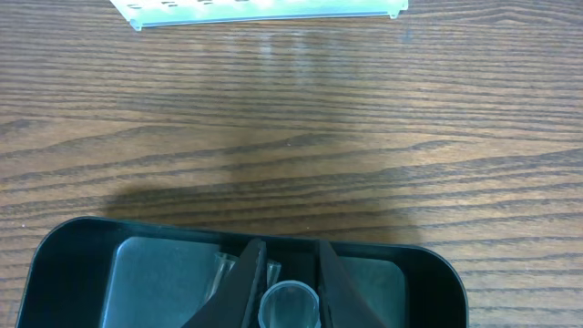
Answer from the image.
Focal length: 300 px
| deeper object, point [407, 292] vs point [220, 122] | point [220, 122] |
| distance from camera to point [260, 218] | 172 mm |
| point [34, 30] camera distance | 211 mm |
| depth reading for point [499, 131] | 179 mm |
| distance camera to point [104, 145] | 186 mm |
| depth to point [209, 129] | 186 mm |
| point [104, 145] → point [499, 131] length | 243 mm |
